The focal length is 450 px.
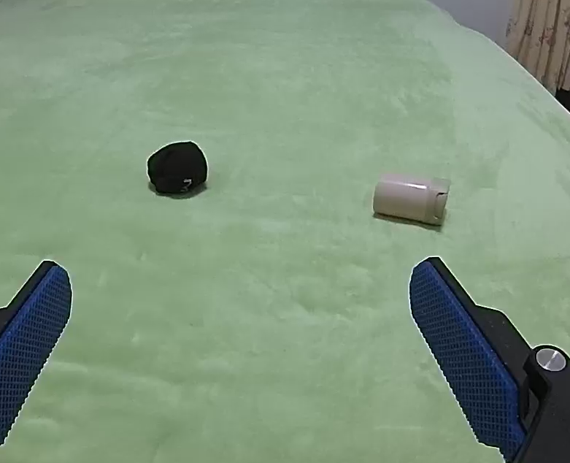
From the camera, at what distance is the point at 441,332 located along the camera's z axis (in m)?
0.098

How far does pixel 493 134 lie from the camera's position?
0.627 m

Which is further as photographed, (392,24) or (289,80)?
(392,24)

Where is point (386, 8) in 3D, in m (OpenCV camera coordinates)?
(0.340, -0.696, 1.285)

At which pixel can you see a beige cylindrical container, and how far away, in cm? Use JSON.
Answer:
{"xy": [409, 198], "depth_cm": 44.6}

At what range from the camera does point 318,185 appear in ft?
1.688

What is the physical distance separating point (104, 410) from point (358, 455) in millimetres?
172

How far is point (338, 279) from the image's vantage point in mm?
398

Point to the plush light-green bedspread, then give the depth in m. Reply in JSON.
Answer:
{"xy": [239, 402], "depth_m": 0.297}

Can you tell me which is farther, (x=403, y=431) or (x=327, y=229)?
(x=327, y=229)

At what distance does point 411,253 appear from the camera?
0.427 meters

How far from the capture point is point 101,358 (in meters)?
0.313

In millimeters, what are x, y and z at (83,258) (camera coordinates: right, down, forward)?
(-189, 31, 398)

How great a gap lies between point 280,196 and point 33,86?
593 mm

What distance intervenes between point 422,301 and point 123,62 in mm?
896

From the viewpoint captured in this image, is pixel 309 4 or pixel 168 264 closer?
pixel 168 264

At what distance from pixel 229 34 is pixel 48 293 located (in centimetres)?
102.1

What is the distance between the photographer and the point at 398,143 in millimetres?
600

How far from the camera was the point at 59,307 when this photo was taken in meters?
0.103
